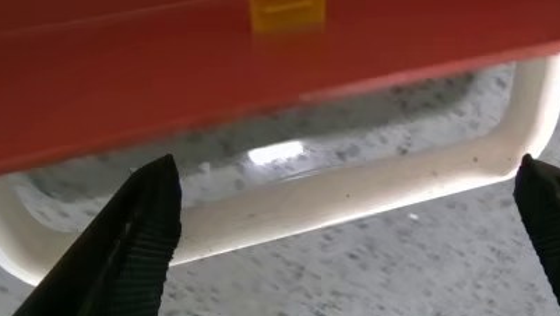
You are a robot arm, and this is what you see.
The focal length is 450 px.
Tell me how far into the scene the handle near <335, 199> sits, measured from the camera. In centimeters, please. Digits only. 13.9
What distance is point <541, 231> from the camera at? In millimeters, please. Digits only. 100
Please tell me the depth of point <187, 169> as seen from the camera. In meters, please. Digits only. 0.141
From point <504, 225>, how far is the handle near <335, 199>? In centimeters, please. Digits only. 9.4
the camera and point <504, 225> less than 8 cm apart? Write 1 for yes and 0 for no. 0
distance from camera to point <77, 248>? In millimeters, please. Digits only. 87
